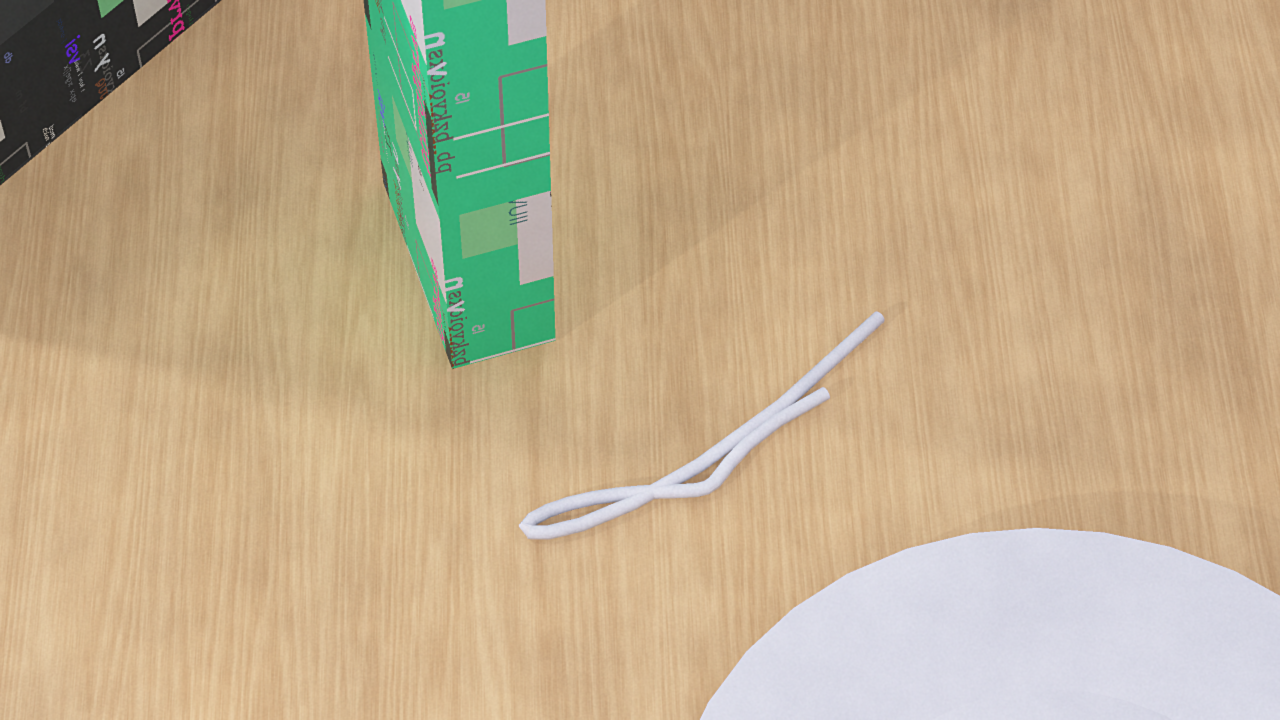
**Estimate the distance from the camera to the spot at pixel (445, 87). Use meters.**
0.831

**What's the camera's distance to the spot at pixel (936, 147), in meters?**
1.006

**Estimate how far from the lens the spot at pixel (585, 141) is. Use meters.**
1.007

**What's the depth to the spot at pixel (921, 6), in meters?**
1.044

**How far does the spot at pixel (624, 607) lie from the point of view of this shot, in meters?**
0.899

**Depth to the spot at pixel (145, 11), please. Use meters.**
1.007

